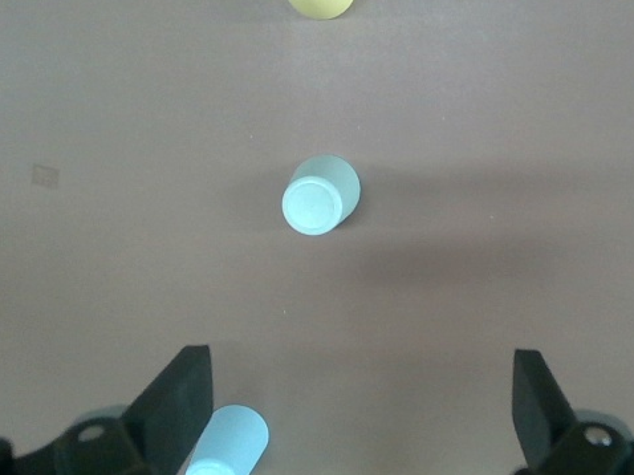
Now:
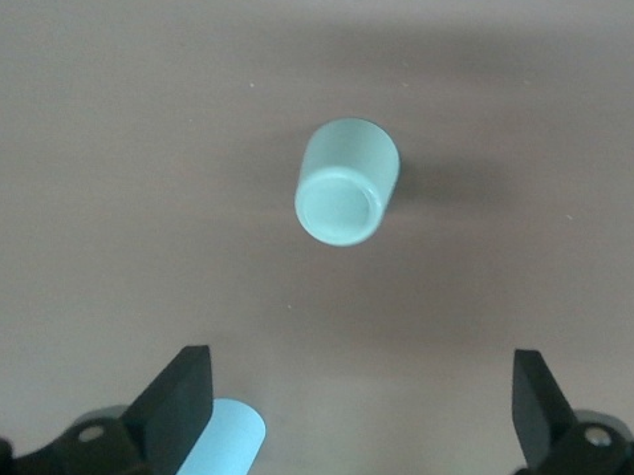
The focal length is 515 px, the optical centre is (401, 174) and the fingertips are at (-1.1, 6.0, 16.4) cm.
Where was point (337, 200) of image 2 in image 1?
[310, 198]
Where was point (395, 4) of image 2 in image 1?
[348, 73]
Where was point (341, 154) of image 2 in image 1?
[314, 170]
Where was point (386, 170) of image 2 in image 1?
[348, 184]
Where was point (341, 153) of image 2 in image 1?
[314, 170]
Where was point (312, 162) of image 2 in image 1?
[294, 179]
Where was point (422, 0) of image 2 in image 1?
[366, 69]
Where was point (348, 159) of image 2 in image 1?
[318, 172]
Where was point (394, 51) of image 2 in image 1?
[350, 105]
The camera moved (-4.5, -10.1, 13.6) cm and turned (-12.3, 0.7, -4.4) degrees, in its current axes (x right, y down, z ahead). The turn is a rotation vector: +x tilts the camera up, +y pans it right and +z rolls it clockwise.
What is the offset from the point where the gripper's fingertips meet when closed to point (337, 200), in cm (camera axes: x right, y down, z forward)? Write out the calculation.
In image 1: (310, 198)
Lens distortion: small
Corrected for the turn = (310, 198) rotated by (12.3, -0.7, 4.4) degrees = (305, 79)
Shift in y = 79 - 200 = -121 px
Pixels from centre = 79 - 174 = -95 px
Depth = (focal length * move down - pixels from centre * move ahead) / shift = (515 * (-10.1) - (-95) * 13.6) / (-121) = (-5201.5 - (-1292)) / (-121) = -3909.5 / (-121) = 32.3 cm
Right of the camera = (x - centre x) * depth / focal length = (337 - 401) * 32.3 / 515 = -4.0 cm
Down from the camera = (y - centre y) * depth / focal length = (200 - 174) * 32.3 / 515 = 1.6 cm
From the fingertips = (right, down, depth) - fingertips = (-4.0, 1.6, 32.3) - (-1.1, 6.0, 16.4) = (-2.9, -4.4, 15.9) cm
Between the fingers? no
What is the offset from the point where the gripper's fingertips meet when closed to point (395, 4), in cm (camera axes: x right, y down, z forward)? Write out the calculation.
In image 1: (348, 73)
Lens distortion: small
Corrected for the turn = (348, 73) rotated by (12.3, -0.7, 4.4) degrees = (351, -53)
Shift in y = -53 - 4 = -57 px
Pixels from centre = -53 - 174 = -227 px
Depth = (focal length * move down - pixels from centre * move ahead) / shift = (515 * (-10.1) - (-227) * 13.6) / (-57) = (-5201.5 - (-3087.2)) / (-57) = -2114.3 / (-57) = 37.1 cm
Right of the camera = (x - centre x) * depth / focal length = (395 - 401) * 37.1 / 515 = -0.4 cm
Down from the camera = (y - centre y) * depth / focal length = (4 - 174) * 37.1 / 515 = -12.2 cm
From the fingertips = (right, down, depth) - fingertips = (-0.4, -12.2, 37.1) - (-1.1, 6.0, 16.4) = (0.7, -18.2, 20.7) cm
Between the fingers? no
